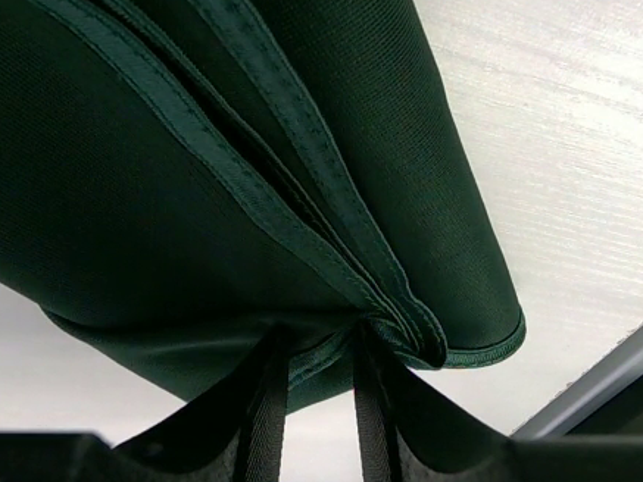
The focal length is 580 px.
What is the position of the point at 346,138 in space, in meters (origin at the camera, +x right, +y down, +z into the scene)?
(0.004, -0.018, 0.103)

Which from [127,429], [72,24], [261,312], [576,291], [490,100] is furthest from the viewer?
[127,429]

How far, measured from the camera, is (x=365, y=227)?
4.60 inches

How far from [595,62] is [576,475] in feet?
0.309

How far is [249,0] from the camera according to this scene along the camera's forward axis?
8.4 centimetres

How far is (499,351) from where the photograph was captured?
0.515 ft

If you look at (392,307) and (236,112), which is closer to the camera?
(236,112)

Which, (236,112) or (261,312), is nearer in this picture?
(236,112)

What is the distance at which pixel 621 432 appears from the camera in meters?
0.202

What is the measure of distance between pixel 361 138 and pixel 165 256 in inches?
1.82

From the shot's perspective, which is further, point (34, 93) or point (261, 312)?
point (261, 312)

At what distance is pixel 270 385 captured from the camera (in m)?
0.105

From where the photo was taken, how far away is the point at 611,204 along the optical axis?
0.436ft

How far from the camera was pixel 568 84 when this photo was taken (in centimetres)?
10.8

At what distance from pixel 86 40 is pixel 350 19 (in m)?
0.039

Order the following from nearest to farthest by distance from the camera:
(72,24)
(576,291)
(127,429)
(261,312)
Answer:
(72,24)
(261,312)
(576,291)
(127,429)

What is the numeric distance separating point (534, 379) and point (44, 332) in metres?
0.149

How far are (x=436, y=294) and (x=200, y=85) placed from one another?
0.072 meters

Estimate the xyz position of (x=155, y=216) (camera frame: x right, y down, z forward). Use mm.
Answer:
(-31, -5, 110)

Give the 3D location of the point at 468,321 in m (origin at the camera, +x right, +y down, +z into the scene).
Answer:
(0.037, 0.020, 0.143)

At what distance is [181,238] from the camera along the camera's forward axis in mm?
114

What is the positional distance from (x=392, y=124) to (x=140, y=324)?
0.070 m

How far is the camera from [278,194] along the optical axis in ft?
0.360
